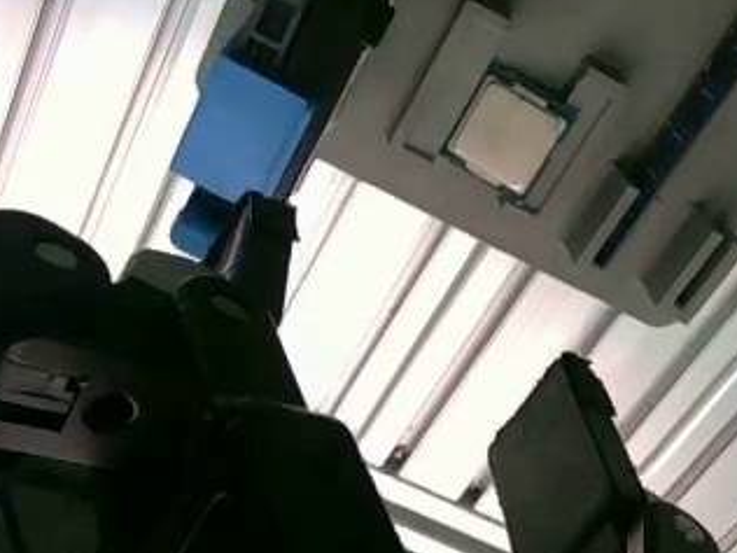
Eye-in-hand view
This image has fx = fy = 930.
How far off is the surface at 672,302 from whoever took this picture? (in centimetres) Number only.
34.3
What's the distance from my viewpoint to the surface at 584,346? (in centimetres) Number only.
38.7
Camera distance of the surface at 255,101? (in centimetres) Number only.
18.4
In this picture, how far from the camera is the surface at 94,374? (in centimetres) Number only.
9.7
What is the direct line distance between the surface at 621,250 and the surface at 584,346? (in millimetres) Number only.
66
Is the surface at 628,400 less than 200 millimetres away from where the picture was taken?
No.
